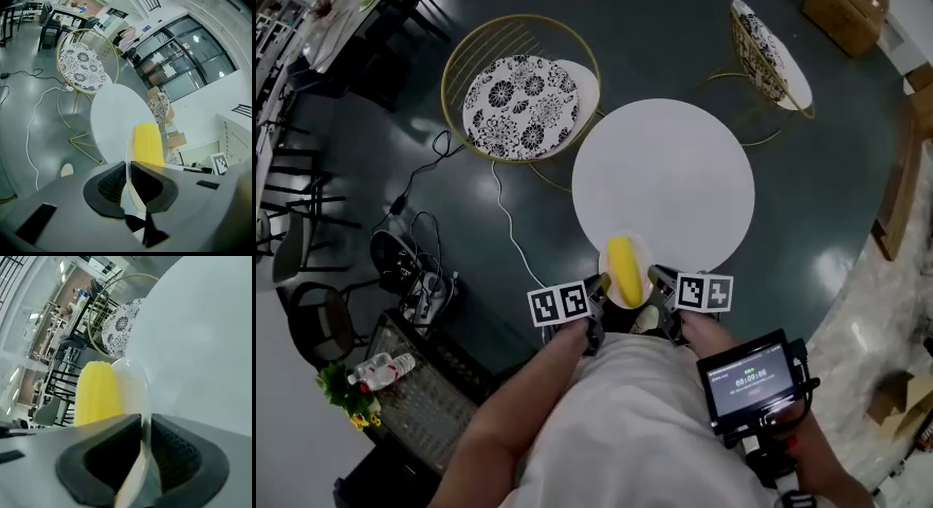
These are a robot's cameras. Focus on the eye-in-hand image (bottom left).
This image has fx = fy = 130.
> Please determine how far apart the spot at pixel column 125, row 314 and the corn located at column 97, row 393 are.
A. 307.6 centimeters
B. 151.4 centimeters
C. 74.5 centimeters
C
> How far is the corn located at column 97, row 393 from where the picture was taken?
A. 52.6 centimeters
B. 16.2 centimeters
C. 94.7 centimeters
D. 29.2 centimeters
B
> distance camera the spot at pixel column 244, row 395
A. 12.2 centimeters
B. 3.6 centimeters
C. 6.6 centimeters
A
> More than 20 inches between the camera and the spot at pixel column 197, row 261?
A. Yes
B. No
B
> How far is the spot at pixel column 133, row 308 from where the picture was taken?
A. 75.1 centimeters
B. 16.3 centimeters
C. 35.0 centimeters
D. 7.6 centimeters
A
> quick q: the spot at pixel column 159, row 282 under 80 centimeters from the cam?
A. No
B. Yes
B
